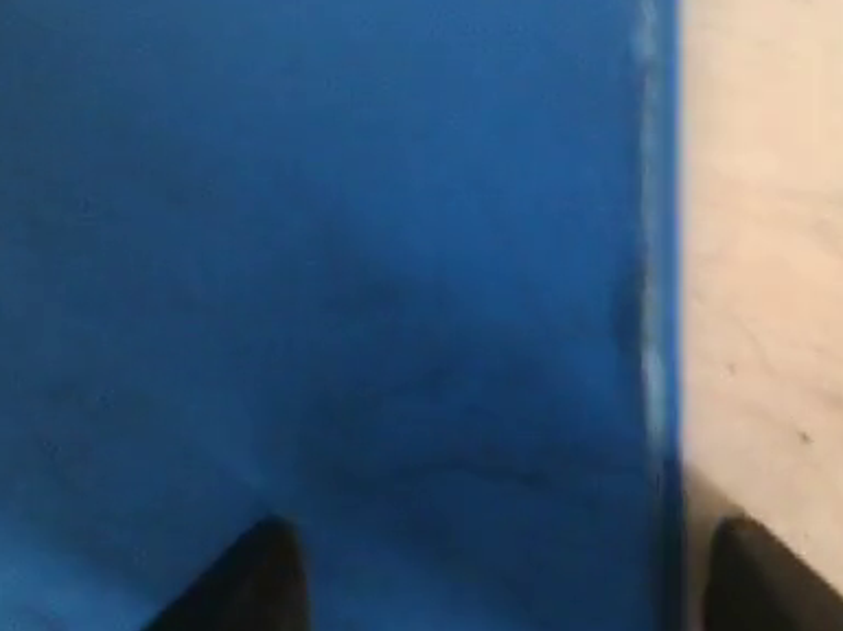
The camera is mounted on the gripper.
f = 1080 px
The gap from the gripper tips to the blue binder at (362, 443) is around 1 in.
